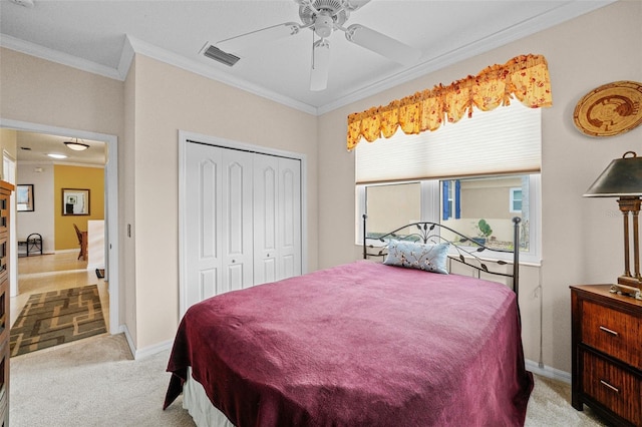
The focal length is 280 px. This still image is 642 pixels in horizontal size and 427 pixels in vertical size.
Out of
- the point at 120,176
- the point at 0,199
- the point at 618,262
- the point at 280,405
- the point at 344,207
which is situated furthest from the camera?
the point at 344,207

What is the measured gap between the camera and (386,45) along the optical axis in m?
1.67

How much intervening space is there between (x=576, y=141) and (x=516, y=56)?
860 millimetres

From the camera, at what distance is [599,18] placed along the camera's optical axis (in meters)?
1.96

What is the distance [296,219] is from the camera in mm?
3934

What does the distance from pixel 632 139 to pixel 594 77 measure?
506 millimetres

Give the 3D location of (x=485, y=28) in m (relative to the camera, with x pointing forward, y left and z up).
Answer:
(2.31, -1.36, 1.53)

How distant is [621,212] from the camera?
1882 mm

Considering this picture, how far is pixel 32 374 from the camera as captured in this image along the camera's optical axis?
2.24 metres

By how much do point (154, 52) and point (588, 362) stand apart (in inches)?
162

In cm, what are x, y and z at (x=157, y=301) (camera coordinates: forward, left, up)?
(266, 155, -84)

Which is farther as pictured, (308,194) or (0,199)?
(308,194)

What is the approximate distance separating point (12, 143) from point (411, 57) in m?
6.24

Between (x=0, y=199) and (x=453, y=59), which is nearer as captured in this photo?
(x=0, y=199)

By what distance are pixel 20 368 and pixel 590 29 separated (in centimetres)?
512

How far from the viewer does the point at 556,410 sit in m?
1.81

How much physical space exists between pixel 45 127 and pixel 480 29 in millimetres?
3943

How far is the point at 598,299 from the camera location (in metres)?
1.68

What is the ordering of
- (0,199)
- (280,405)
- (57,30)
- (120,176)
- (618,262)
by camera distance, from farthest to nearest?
(120,176) → (57,30) → (618,262) → (0,199) → (280,405)

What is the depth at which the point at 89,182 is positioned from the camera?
8.41 meters

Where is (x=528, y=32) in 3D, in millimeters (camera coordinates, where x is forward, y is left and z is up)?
(2242, -1662, 1452)

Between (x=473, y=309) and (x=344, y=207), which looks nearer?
(x=473, y=309)

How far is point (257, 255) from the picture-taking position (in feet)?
11.5
